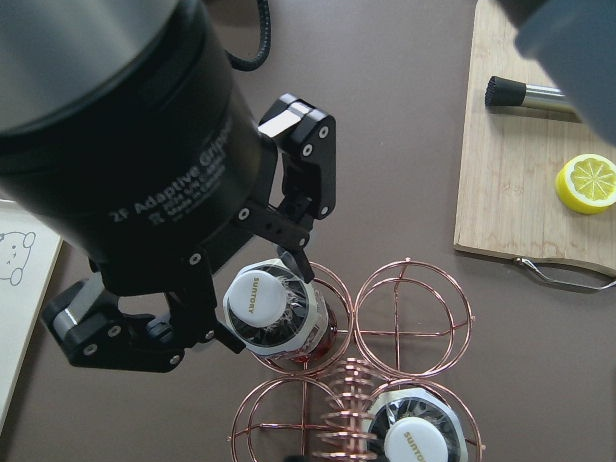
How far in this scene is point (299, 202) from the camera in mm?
230

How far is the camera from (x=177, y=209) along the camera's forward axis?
14.2cm

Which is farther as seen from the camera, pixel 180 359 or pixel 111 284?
pixel 180 359

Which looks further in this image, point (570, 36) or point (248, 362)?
point (248, 362)

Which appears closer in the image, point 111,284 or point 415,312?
point 111,284

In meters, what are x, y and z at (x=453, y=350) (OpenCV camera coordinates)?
(0.142, 0.117, 0.455)

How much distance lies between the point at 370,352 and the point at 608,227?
27.5cm

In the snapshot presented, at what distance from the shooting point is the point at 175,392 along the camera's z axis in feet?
1.47

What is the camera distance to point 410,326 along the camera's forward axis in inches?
18.26

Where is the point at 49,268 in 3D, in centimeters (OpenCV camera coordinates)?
(-26.9, 3.9, 48.2)

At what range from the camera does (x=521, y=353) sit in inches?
17.79

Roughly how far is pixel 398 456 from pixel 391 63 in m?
0.44

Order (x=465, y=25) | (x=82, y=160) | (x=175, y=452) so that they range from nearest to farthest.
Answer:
1. (x=82, y=160)
2. (x=175, y=452)
3. (x=465, y=25)

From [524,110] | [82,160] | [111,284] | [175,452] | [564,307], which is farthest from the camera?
[524,110]

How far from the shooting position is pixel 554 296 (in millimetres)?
470

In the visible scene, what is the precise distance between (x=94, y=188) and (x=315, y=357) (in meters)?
0.35

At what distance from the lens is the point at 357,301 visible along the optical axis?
1.504 ft

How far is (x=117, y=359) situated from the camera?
0.606 ft

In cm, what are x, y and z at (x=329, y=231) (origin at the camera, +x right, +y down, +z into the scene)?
(2.3, 0.1, 49.9)

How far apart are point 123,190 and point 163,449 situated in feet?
1.25

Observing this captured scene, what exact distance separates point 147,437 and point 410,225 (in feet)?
1.10

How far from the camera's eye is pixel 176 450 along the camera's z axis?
0.43m

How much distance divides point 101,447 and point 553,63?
1.548ft
